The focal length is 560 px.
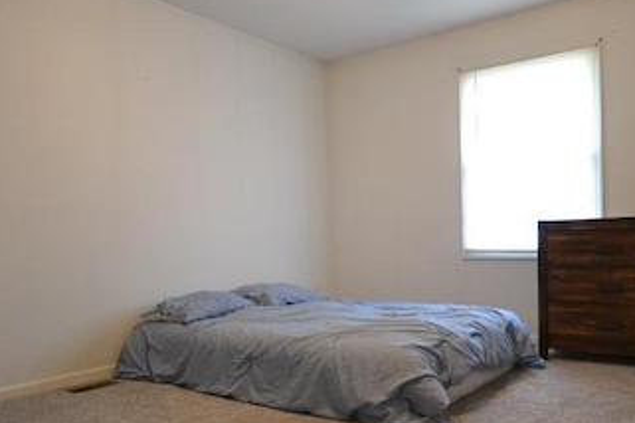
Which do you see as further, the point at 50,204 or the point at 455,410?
the point at 50,204

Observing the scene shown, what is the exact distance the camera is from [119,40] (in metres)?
3.66

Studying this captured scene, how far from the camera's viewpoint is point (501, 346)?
2963 millimetres

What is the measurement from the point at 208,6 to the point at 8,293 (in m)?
2.28

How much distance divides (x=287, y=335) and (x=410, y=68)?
9.18 feet

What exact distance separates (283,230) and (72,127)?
1876 mm

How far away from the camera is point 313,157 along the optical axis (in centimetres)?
505

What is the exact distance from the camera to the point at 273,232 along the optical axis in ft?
15.1

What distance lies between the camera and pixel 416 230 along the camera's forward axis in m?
4.66

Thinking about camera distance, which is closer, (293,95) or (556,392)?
(556,392)

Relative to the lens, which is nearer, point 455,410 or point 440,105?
point 455,410

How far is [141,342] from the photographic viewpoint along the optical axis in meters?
3.38

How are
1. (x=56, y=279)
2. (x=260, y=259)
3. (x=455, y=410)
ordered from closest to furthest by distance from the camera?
(x=455, y=410) → (x=56, y=279) → (x=260, y=259)

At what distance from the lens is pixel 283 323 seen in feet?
10.2

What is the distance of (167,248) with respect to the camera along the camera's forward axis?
3812 mm

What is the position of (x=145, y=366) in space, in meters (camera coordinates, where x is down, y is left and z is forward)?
(0.94, 1.03, 3.33)

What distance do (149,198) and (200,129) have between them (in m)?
0.67

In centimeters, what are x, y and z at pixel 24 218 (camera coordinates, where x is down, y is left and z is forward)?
(5, 160, 314)

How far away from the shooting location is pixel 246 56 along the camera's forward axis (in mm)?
4477

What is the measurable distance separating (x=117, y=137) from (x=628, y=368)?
3442 millimetres

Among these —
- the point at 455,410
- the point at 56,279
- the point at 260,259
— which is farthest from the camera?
the point at 260,259

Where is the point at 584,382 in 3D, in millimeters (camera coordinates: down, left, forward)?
(941, -1465, 2914)

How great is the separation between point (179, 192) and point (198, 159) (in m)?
0.30
